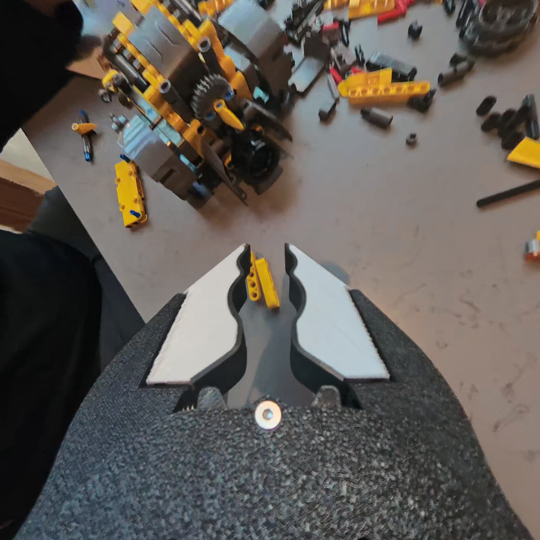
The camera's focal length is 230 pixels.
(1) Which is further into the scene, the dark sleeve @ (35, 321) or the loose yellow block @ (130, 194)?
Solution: dark sleeve
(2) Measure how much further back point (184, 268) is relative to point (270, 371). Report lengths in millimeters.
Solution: 35
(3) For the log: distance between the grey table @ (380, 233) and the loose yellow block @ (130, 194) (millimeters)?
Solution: 231
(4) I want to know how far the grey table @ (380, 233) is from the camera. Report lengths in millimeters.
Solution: 163
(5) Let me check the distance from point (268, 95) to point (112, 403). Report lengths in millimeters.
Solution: 210
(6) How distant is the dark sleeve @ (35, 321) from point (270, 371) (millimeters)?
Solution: 307
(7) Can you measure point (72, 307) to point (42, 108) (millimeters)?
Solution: 269
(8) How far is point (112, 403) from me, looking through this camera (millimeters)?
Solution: 57
